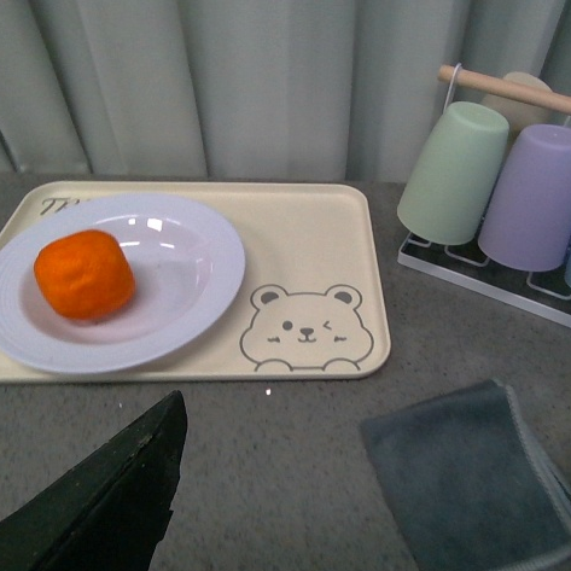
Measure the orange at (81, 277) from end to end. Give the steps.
Actual size ≈ 6.7 cm
Edges: (44, 296), (123, 256)
Size in the image = √((123 - 44)² + (296 - 256)²) = 89 px
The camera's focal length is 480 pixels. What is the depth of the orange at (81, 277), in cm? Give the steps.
Distance = focal length · actual size / size in the image = 480 · 6.7 / 89 = 36.1 cm
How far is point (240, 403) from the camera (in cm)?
37.7
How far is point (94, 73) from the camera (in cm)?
51.4
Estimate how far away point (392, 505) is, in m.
0.322
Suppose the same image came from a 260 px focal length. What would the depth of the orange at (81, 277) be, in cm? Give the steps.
Distance = focal length · actual size / size in the image = 260 · 6.7 / 89 = 19.6 cm
